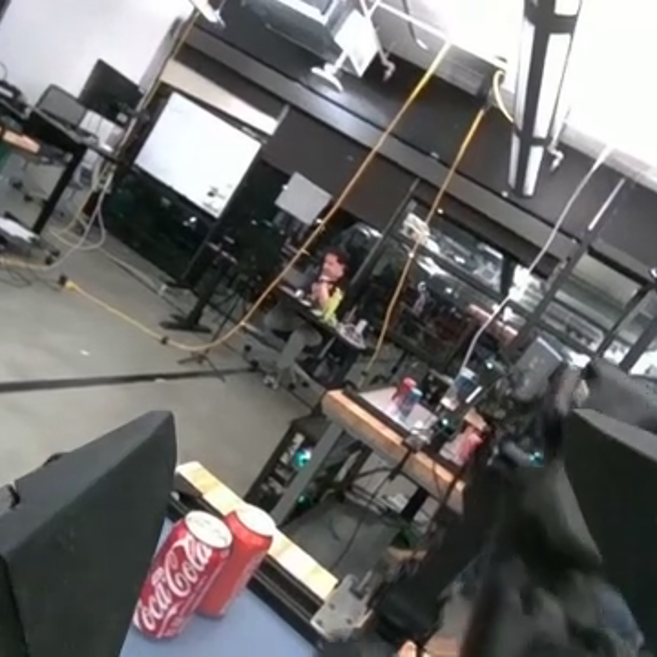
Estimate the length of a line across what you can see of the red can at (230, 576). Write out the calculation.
Actual size: about 12.8 cm
Edges: (215, 615), (257, 510)
Size in pixels = sqrt((257 - 215)^2 + (615 - 510)^2) = 113 px
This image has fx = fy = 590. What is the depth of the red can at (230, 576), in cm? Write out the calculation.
Depth = focal length * actual size / size in pixels = 590 * 12.8 / 113 = 66.8 cm
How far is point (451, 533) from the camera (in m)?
0.60
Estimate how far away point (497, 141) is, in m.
4.61
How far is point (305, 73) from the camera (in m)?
4.90
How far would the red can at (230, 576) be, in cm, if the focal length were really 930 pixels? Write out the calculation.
Depth = focal length * actual size / size in pixels = 930 * 12.8 / 113 = 105.3 cm
